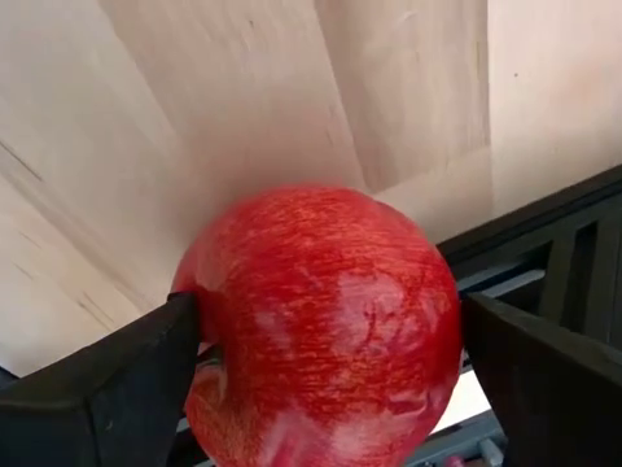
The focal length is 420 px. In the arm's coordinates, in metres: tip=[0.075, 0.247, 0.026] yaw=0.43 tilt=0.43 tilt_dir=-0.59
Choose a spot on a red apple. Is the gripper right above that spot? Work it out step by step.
Red apple: pixel (320, 323)
Where the gripper would land: (338, 308)
Gap right in the picture ≈ -0.010 m
Gap up in the picture ≈ 0.016 m, ignoring height (the point only appears below the landing spot because of the viewpoint)
Picture right, in the arm's axes = (cos(yaw), sin(yaw)) = (cos(0.43), sin(0.43)) = (0.909, 0.417)
Picture up, in the arm's axes = (-sin(yaw), cos(yaw)) = (-0.417, 0.909)
Move = gap right * picture right + gap up * picture up = -0.010 * (0.909, 0.417) + 0.016 * (-0.417, 0.909) = (-0.016, 0.010) m
New position = tip + move = (0.075, 0.247) + (-0.016, 0.010) = (0.059, 0.257) m
Distance to move = sqrt((-0.016)^2 + 0.010^2) = 0.019 m
Lined up (within 0.02 m)? 0.019 < 0.02, so yes
